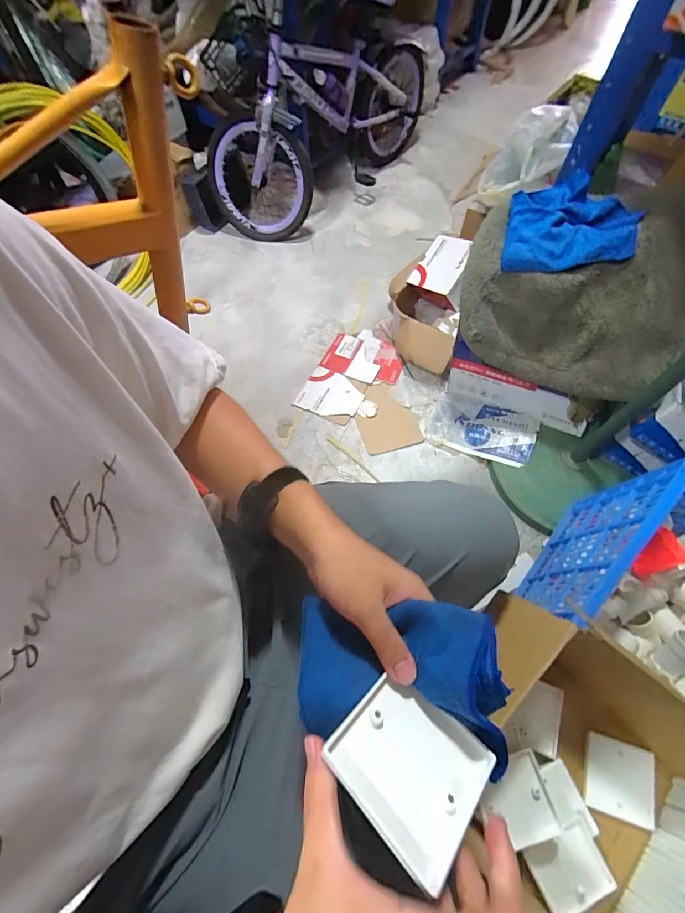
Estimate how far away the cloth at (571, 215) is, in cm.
93.4
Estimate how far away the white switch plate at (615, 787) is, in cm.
51.5
